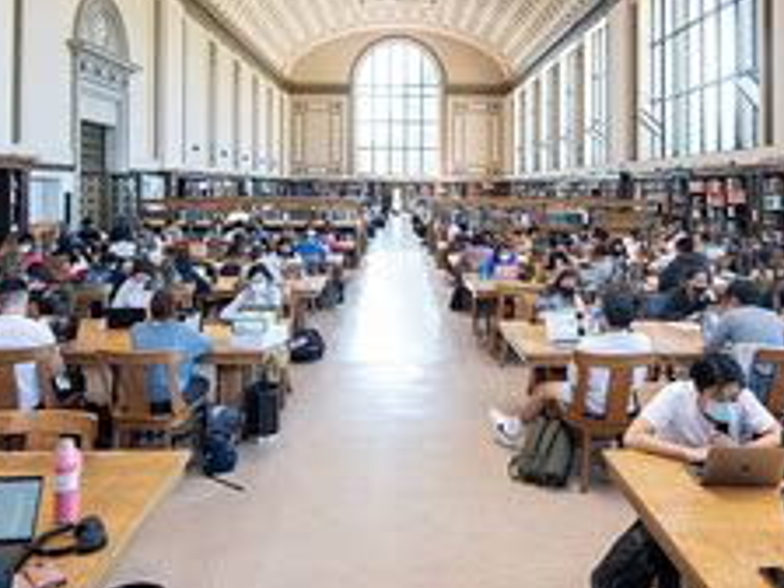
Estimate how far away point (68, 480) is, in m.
2.29
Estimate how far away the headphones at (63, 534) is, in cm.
213.3
